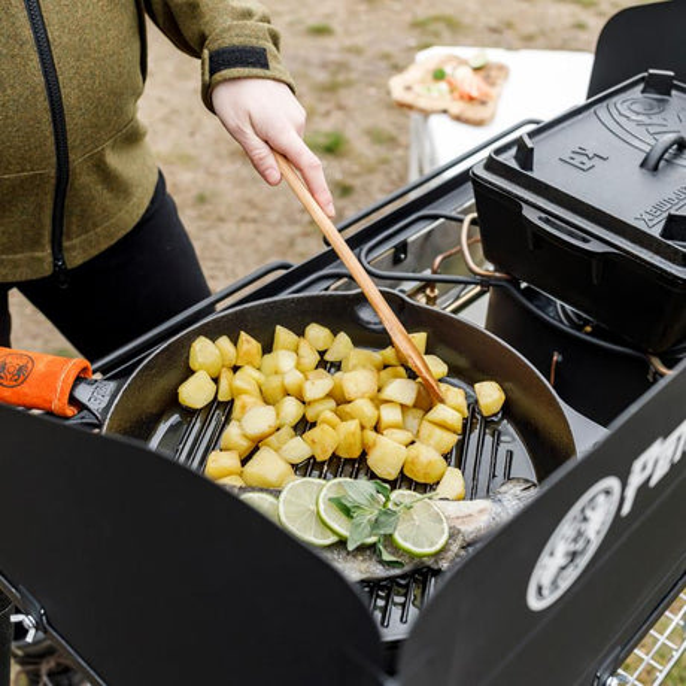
[INFO] the diced potato located at [267, 470] vs pixel [142, 287] farther: pixel [142, 287]
[INFO] the lime slice located at [304, 512] vs pixel [281, 543] farther: the lime slice located at [304, 512]
[INFO] pixel [182, 545] vs the wooden spatula located at [363, 279] farther: the wooden spatula located at [363, 279]
[INFO] the wooden spatula located at [363, 279] / pixel [182, 545] distance: 36.3 cm
[INFO] distance between the diced potato located at [267, 470] and the lime slice located at [304, 512]: 6.1 cm
[INFO] range pixel [142, 287] to pixel [57, 194]: 17.2 cm
